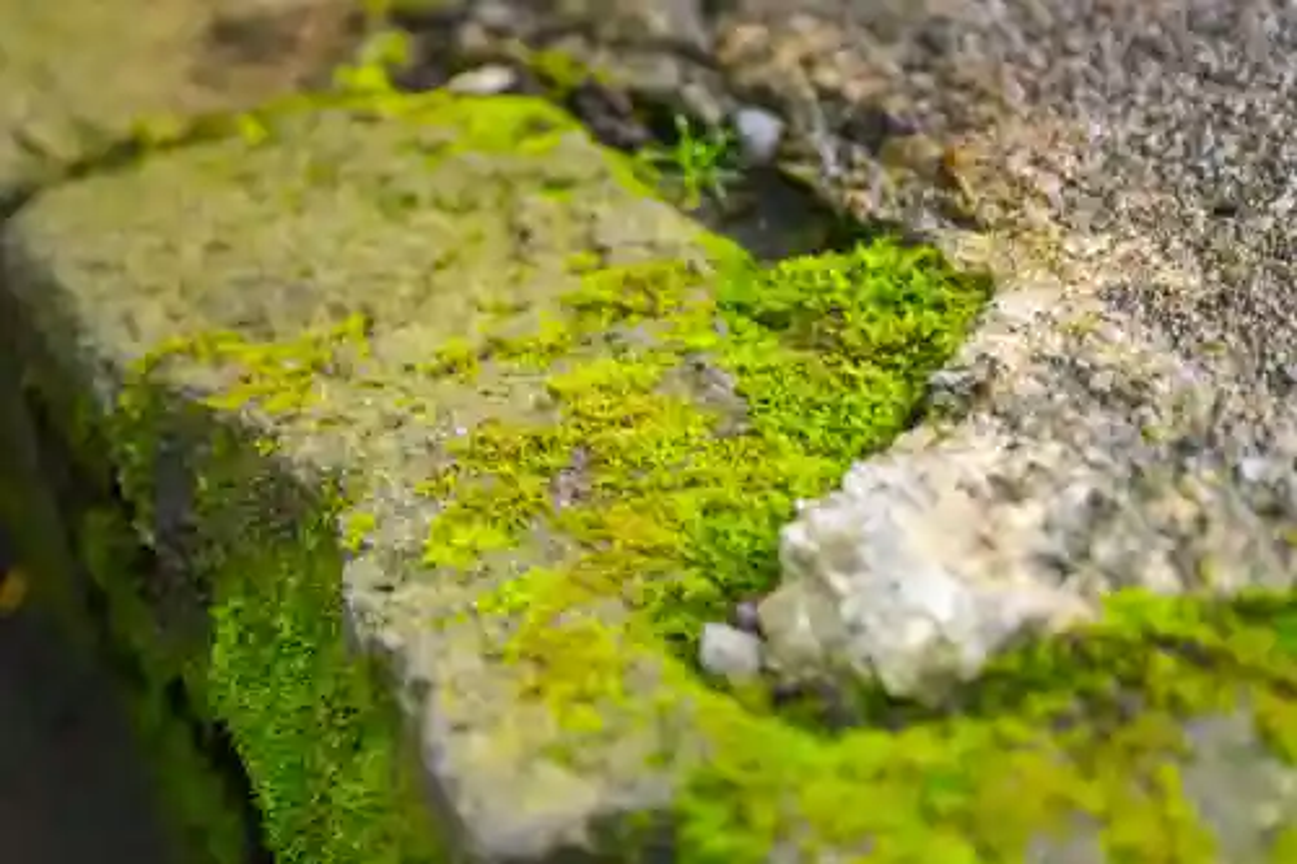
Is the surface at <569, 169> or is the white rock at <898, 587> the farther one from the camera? The surface at <569, 169> is deeper.
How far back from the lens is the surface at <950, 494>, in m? Roughly 0.346 m from the viewpoint.
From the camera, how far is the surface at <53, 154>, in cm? 44.3 cm.
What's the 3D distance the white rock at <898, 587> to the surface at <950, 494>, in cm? roughly 2.1 cm
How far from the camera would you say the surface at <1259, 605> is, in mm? I'd estimate 335 mm.
